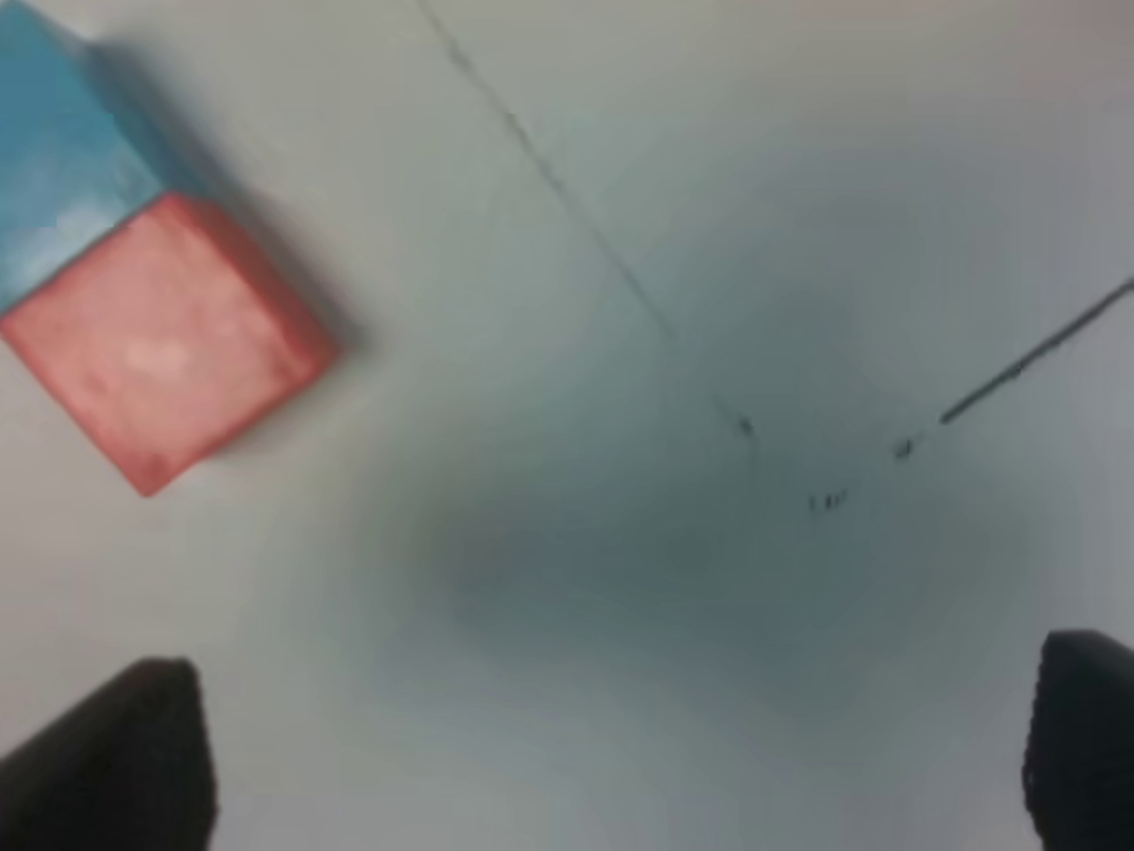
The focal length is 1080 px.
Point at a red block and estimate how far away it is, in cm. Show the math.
Position in the image: (170, 337)
Opposite edges: (71, 415), (270, 263)
Size in pixels = sqrt((270 - 71)^2 + (415 - 263)^2) = 250 px
Physical size: about 4.7 cm
Depth = focal length * physical size / size in pixels = 1080 * 4.7 / 250 = 20.3 cm
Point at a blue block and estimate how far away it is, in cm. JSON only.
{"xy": [84, 160], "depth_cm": 19.0}
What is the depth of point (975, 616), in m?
0.266
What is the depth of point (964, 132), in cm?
25.5
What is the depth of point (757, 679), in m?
0.258
